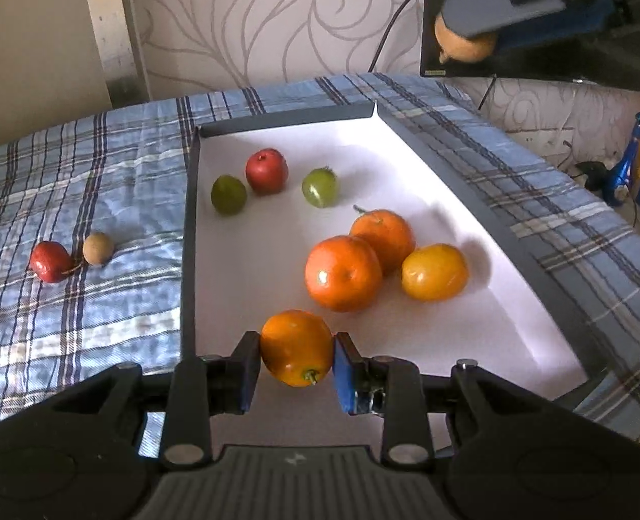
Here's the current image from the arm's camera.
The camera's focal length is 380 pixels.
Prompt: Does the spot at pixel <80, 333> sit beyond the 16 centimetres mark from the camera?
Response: yes

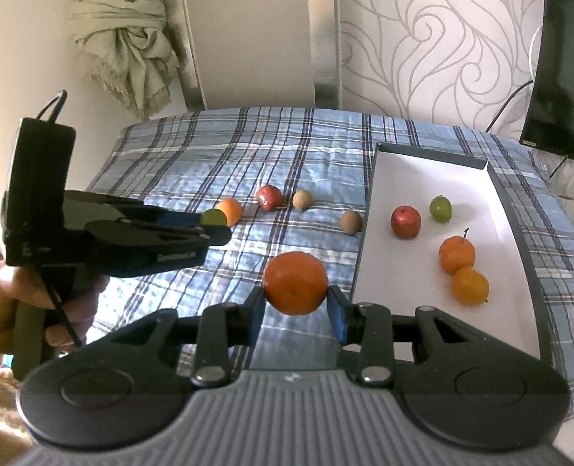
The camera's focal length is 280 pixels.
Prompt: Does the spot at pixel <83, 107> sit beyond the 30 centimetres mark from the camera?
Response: yes

